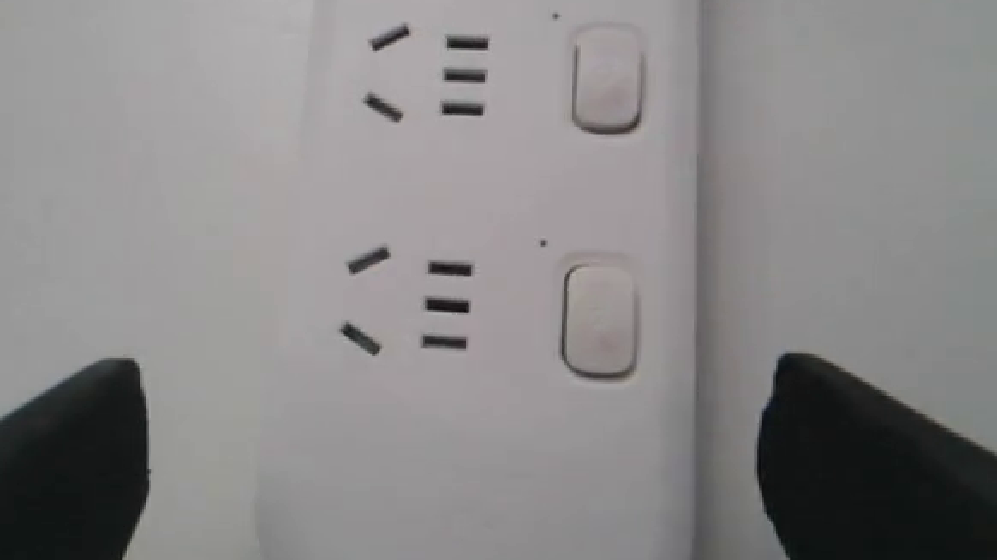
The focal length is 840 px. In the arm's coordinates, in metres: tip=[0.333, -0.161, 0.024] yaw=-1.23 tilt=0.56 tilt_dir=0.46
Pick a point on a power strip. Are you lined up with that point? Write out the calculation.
Power strip: pixel (487, 420)
Going straight down, the gripper lands at: (466, 443)
Gap right in the picture ~ 0.003 m
Gap up in the picture ~ 0.003 m
Picture right, in the arm's axes = (cos(yaw), sin(yaw)) = (cos(-1.23), sin(-1.23)) = (0.334, -0.942)
Picture up, in the arm's axes = (-sin(yaw), cos(yaw)) = (0.942, 0.334)
Move = gap right * picture right + gap up * picture up = 0.003 * (0.334, -0.942) + 0.003 * (0.942, 0.334) = (0.004, -0.002) m
Target = tip + move = (0.333, -0.161) + (0.004, -0.002) = (0.337, -0.163) m
Distance to move = sqrt(0.004**2 + (-0.002)**2) = 0.004 m
Lined up (within 0.02 m)? 0.004 < 0.02, so yes
